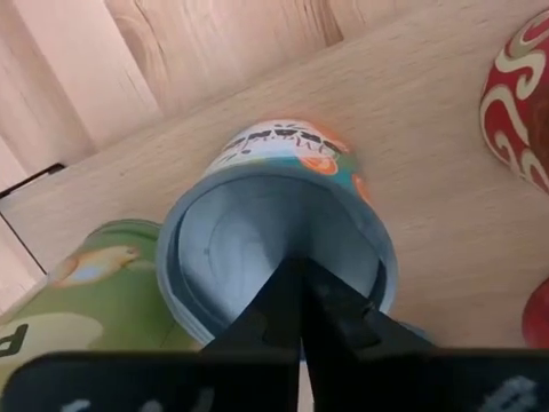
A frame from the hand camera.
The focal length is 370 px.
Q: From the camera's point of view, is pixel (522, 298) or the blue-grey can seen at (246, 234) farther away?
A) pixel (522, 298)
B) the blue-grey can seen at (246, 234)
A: A) pixel (522, 298)
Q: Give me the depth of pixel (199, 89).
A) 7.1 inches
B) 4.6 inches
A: A) 7.1 inches
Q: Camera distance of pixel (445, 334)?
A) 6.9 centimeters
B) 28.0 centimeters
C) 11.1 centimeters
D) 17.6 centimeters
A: D) 17.6 centimeters
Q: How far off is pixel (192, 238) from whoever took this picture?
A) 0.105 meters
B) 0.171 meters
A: A) 0.105 meters
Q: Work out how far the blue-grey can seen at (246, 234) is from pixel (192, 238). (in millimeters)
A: 15 millimeters
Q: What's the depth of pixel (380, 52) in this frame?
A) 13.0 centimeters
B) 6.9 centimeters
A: A) 13.0 centimeters
